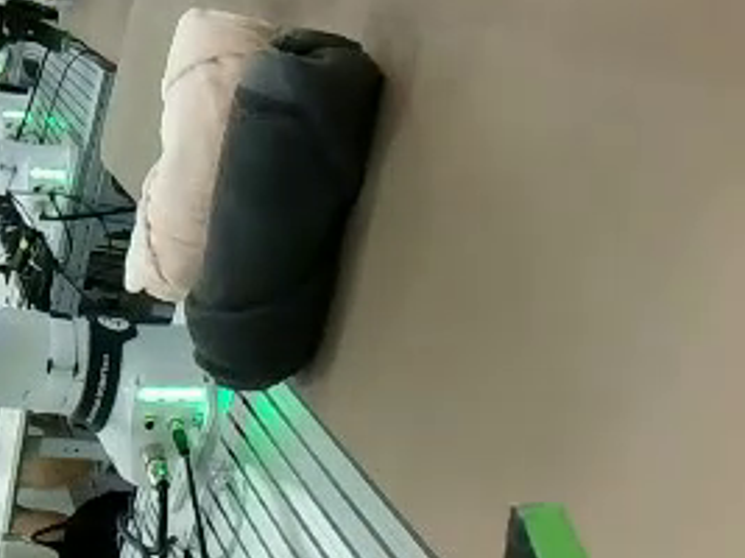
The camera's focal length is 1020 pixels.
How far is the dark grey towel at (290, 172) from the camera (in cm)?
57.8
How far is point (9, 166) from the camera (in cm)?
212.9
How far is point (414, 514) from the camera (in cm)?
47.1
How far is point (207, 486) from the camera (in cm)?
108.2
